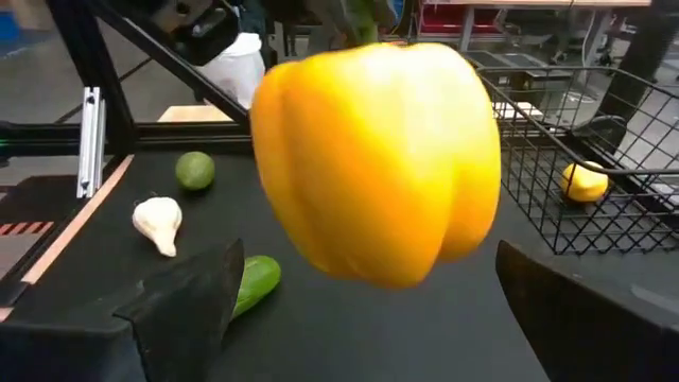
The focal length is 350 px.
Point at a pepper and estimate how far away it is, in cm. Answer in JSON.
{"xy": [376, 137], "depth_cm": 8.0}
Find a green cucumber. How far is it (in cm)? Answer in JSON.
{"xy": [260, 280], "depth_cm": 30.5}
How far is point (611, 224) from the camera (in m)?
0.413
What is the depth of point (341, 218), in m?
0.087
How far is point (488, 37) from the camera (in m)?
3.291
